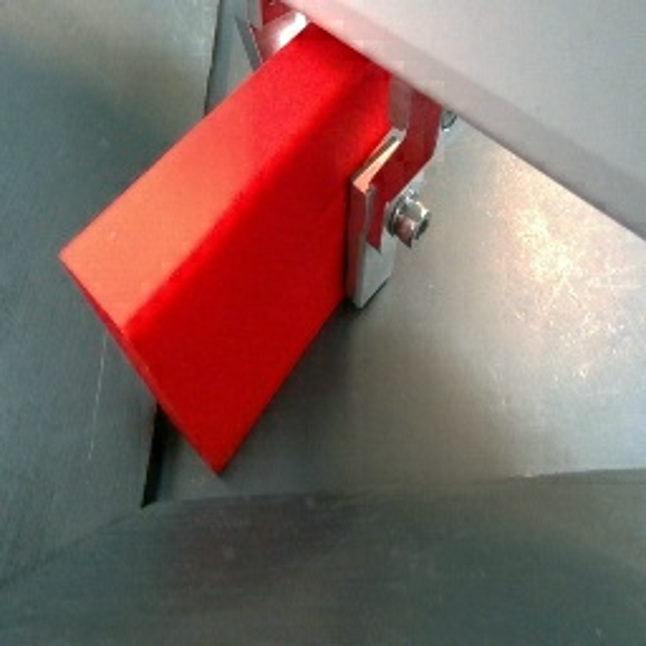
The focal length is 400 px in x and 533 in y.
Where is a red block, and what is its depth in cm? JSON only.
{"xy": [215, 271], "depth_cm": 8.3}
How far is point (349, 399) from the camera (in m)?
0.130
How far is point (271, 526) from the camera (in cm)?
9.6
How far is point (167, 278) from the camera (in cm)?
7.6
